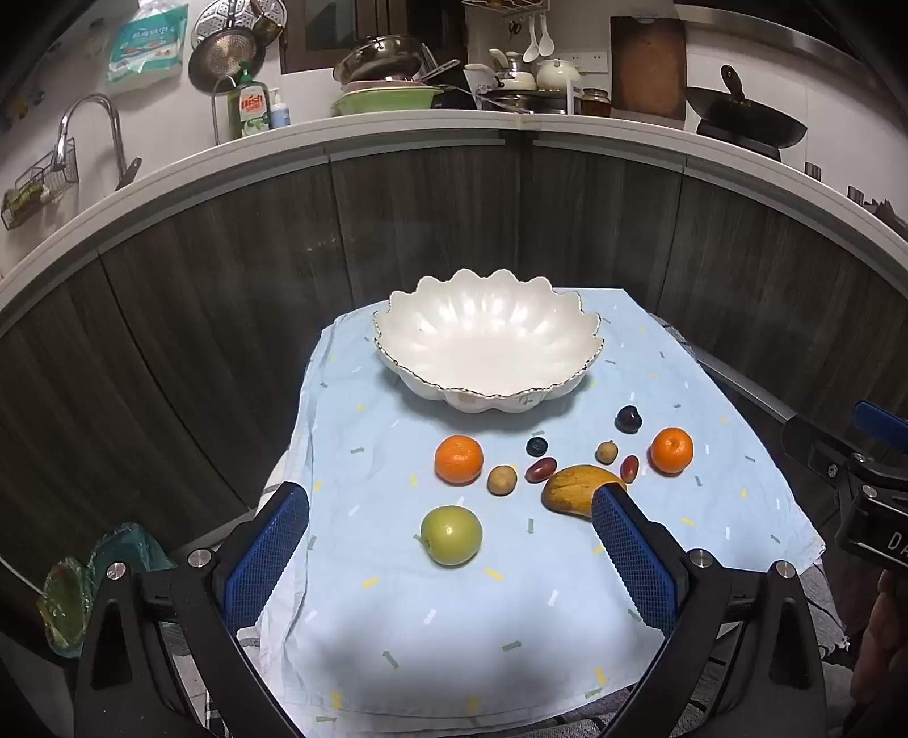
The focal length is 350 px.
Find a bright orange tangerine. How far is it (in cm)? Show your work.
Position in the image: (458, 458)
Endpoints: (455, 485), (462, 435)
Size in the image = √((462 - 455)² + (485 - 435)²) = 50 px
Real size ≈ 4.6 cm
Distance = focal length · real size / size in the image = 350 · 4.6 / 50 = 32.2 cm
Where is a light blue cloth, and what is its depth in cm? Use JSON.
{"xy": [397, 595], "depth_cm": 23.6}
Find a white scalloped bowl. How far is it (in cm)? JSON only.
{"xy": [487, 340], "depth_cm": 48.8}
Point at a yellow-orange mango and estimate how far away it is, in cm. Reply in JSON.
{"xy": [573, 486], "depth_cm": 27.7}
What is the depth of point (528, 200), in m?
0.71
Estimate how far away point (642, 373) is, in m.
0.42
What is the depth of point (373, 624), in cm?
21.7
